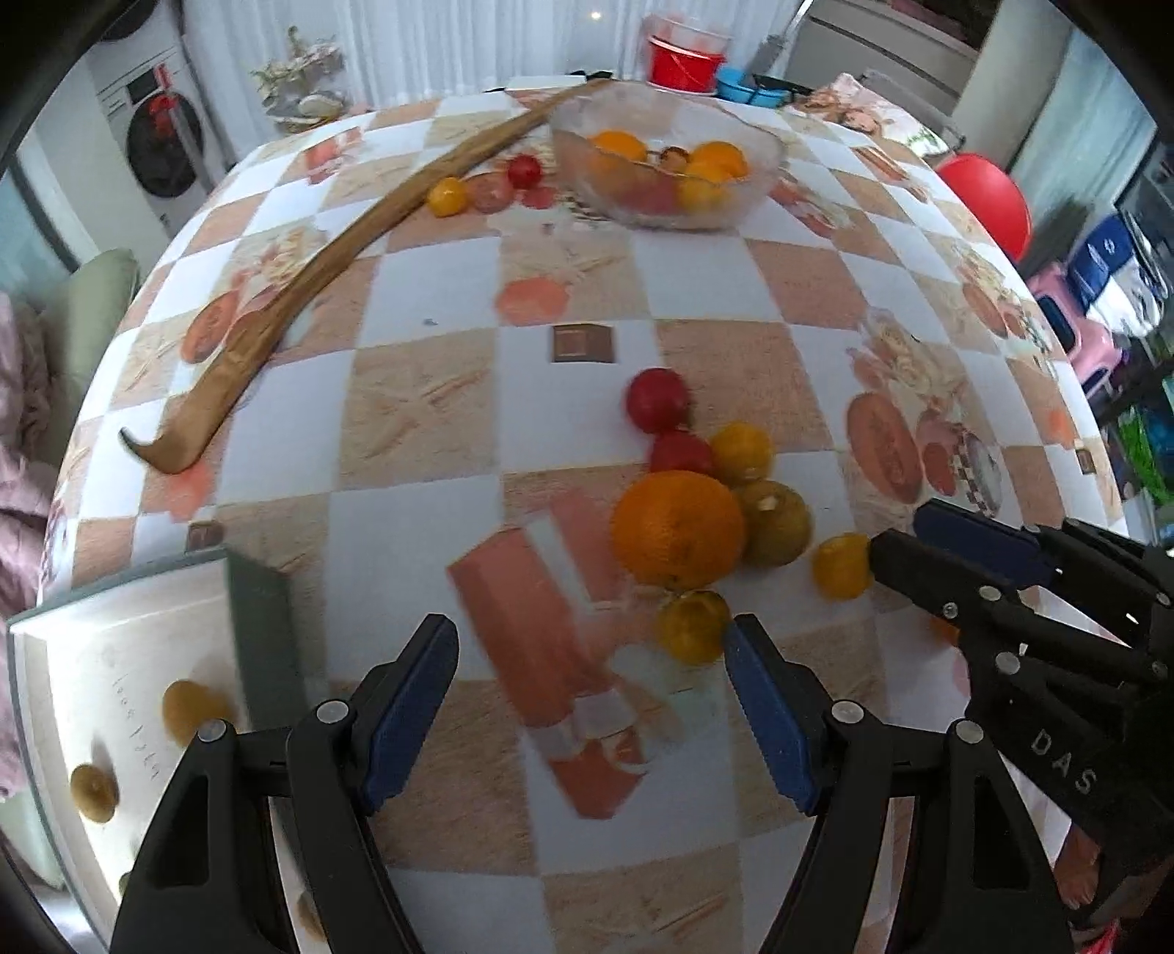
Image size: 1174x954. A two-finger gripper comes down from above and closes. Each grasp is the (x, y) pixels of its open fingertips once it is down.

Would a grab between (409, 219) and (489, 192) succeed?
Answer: Yes

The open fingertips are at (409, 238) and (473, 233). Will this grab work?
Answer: No

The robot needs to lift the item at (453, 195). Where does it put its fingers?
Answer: [[403, 218], [497, 194]]

